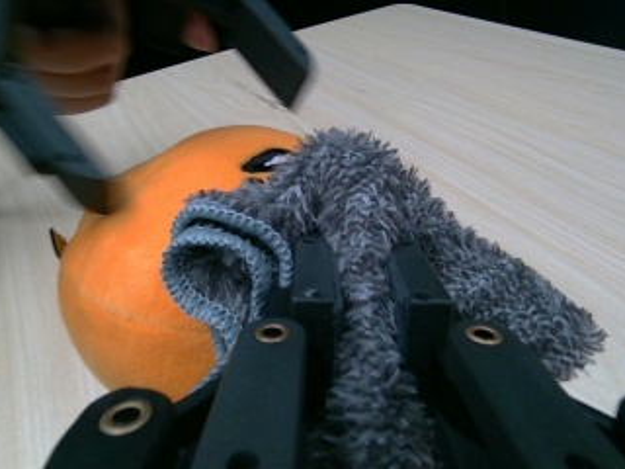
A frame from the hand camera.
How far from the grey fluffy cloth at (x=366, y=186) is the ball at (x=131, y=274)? ~6.4 cm
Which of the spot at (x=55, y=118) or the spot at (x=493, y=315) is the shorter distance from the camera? Pretty sure it's the spot at (x=493, y=315).
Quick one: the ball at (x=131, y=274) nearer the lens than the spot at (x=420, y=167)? yes
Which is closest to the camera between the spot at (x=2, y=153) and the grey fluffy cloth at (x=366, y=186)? Pretty sure it's the grey fluffy cloth at (x=366, y=186).
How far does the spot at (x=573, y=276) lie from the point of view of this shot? Estimated at 21.5 cm.
